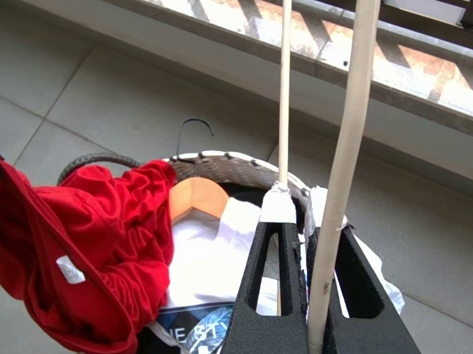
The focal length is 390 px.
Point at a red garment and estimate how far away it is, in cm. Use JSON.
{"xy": [95, 220], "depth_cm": 38.9}
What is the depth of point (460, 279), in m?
0.72
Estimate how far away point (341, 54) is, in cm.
57.3
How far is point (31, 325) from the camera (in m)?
0.84
